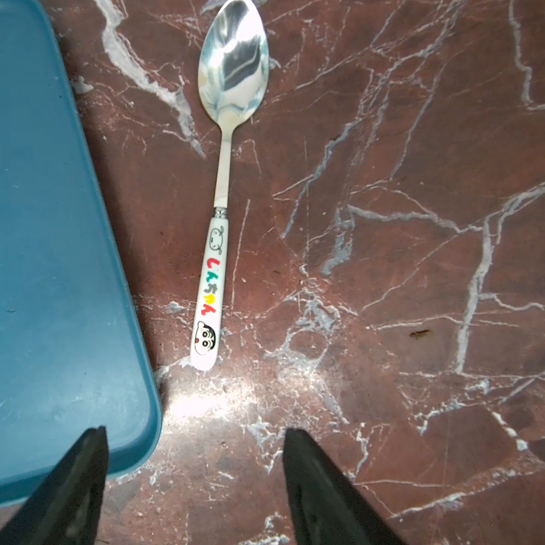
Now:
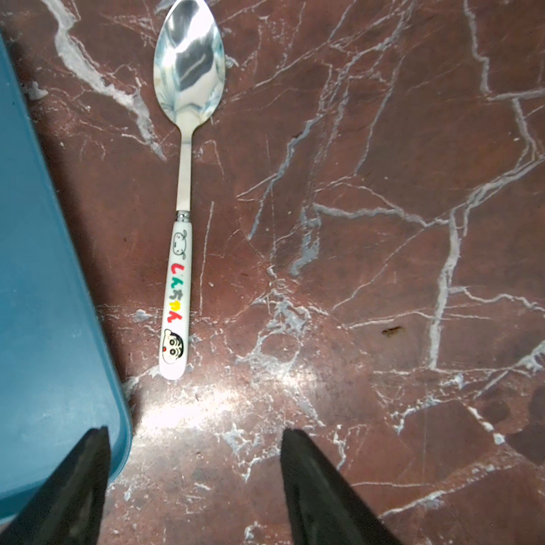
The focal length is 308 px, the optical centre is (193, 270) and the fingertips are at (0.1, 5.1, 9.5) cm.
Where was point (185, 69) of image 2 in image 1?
[231, 69]
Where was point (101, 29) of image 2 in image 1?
[147, 27]
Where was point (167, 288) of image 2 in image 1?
[202, 281]
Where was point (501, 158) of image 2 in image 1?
[538, 168]
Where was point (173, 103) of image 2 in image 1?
[216, 102]
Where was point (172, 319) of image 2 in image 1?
[206, 311]
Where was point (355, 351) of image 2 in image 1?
[382, 352]
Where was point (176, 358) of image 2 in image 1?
[208, 349]
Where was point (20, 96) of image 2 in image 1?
[69, 90]
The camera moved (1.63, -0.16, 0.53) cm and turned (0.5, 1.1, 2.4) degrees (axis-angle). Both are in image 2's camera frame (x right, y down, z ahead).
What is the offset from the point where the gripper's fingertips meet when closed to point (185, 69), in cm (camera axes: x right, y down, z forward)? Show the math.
In image 1: (231, 69)
Lens distortion: small
With the camera's turn undone = (231, 69) rotated by (-0.5, -1.1, -2.4) degrees = (216, 72)
Parallax in x = 216 − 185 = 31 px
Pixels from centre = 216 − 193 = 23 px
Depth = (focal length × move right − pixels from centre × move ahead) / parallax = (308 × 1.63 − 23 × 0.53) / 31 = (502.04 − 12.19) / 31 = 489.85 / 31 = 15.8 cm
Right of the camera ≈ -0.4 cm
Down from the camera ≈ -9.6 cm
From the fingertips = (right, down, depth) − fingertips = (-0.4, -9.6, 15.8) − (0.1, 5.1, 9.5) = (-0.5, -14.7, 6.3) cm
Between the fingers? no
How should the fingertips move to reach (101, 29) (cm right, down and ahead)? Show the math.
In image 1: (147, 27)
Lens distortion: small
With the camera's turn undone = (147, 27) rotated by (-0.5, -1.1, -2.4) degrees = (131, 33)
Parallax in x = 131 − 101 = 30 px
Pixels from centre = 131 − 193 = -62 px
Depth = (focal length × move right − pixels from centre × move ahead) / parallax = (308 × 1.63 − (-62) × 0.53) / 30 = (502.04 − (-32.86)) / 30 = 534.9 / 30 = 17.8 cm
Right of the camera ≈ -5.3 cm
Down from the camera ≈ -13.0 cm
From the fingertips = (right, down, depth) − fingertips = (-5.3, -13.0, 17.8) − (0.1, 5.1, 9.5) = (-5.4, -18.1, 8.3) cm
Between the fingers? no
